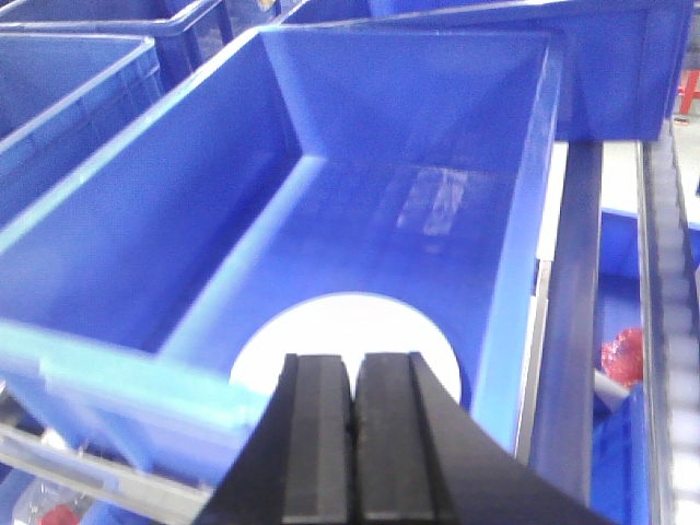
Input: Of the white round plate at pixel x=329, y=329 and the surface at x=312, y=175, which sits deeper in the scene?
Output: I'd go with the surface at x=312, y=175.
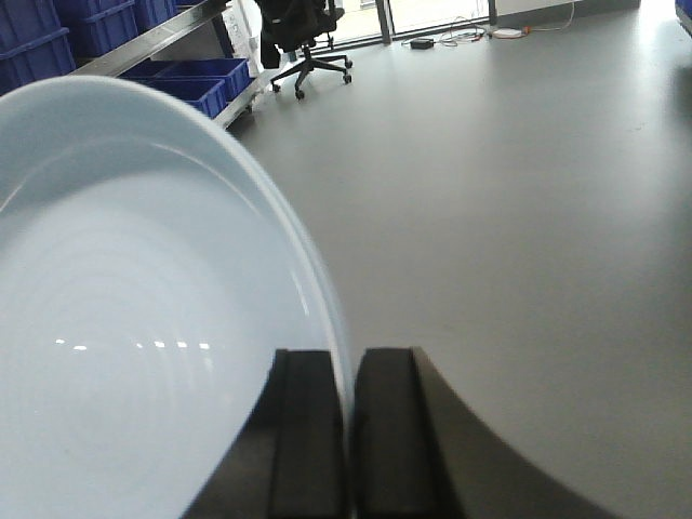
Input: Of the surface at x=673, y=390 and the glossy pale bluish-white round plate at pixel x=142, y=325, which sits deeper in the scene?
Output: I'd go with the surface at x=673, y=390.
